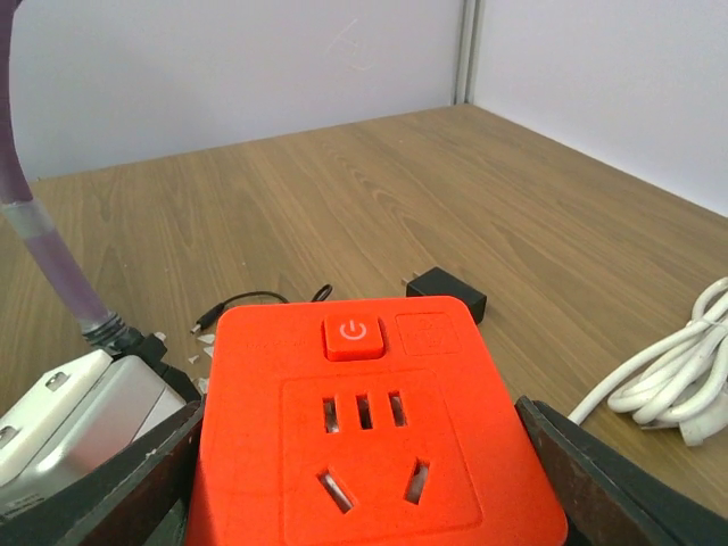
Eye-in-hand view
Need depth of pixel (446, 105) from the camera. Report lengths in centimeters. 80.9
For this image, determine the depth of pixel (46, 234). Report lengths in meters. 0.130
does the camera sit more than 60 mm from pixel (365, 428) yes
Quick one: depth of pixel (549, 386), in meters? 0.283
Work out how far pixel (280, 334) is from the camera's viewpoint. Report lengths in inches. 3.6
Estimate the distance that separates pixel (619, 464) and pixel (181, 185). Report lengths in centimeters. 54.3
